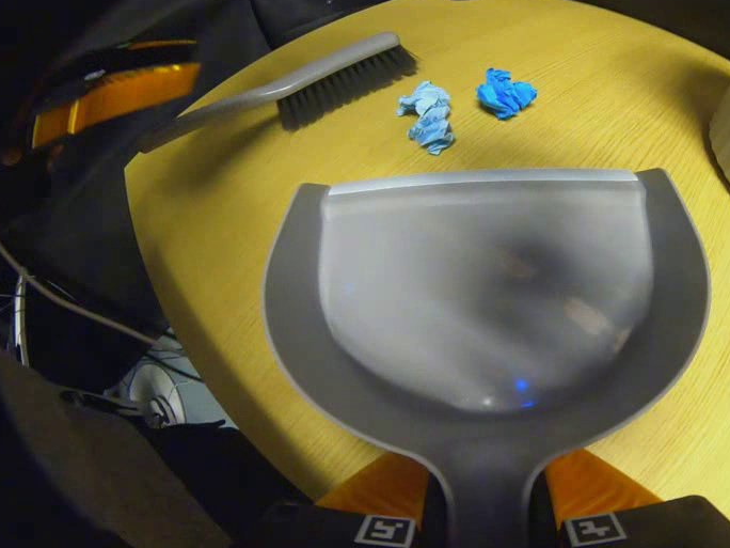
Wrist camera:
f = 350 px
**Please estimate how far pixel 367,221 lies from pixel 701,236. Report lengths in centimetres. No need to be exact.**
About 22 cm.

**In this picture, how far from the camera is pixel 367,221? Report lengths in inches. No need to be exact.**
About 8 in.

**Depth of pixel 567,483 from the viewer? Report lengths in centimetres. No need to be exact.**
About 7 cm.

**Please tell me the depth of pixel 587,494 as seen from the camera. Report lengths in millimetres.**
About 66 mm.

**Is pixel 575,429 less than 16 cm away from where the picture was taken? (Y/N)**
Y.

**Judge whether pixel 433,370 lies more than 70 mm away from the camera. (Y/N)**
Y.

